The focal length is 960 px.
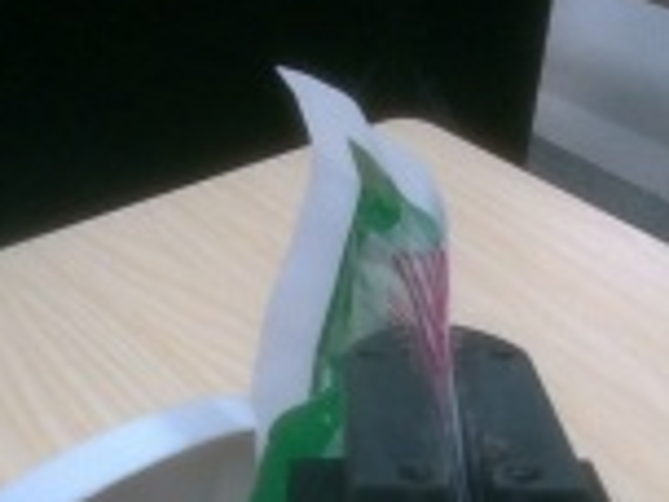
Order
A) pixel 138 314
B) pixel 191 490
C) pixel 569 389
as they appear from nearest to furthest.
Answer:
pixel 191 490
pixel 569 389
pixel 138 314

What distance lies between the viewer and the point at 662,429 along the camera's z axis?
16.25 inches

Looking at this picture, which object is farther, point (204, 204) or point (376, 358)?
point (204, 204)

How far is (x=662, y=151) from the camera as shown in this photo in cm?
216.7

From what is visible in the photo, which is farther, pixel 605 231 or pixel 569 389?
pixel 605 231

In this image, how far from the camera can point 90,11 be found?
3.042ft

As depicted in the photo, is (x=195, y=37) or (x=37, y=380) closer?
(x=37, y=380)

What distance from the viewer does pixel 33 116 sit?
929 mm

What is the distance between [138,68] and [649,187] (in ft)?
4.45

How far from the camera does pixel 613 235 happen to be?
545 mm

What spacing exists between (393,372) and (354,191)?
0.132ft

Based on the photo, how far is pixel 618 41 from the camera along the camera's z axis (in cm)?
269.5

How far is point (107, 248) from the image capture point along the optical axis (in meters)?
0.53

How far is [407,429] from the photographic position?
8.9 centimetres

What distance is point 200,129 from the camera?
1.06 metres

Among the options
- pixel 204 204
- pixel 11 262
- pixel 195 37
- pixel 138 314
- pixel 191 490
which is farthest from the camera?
pixel 195 37

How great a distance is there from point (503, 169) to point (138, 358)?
10.77 inches

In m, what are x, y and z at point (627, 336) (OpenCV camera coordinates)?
(0.144, 0.042, 0.467)

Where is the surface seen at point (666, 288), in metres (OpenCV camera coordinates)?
(0.175, 0.020, 0.504)

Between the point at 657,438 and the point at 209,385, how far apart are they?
200 mm

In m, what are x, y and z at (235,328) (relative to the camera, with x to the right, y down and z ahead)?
(-0.049, 0.039, 0.471)

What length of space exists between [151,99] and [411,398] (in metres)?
0.95

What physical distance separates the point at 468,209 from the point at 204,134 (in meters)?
0.56
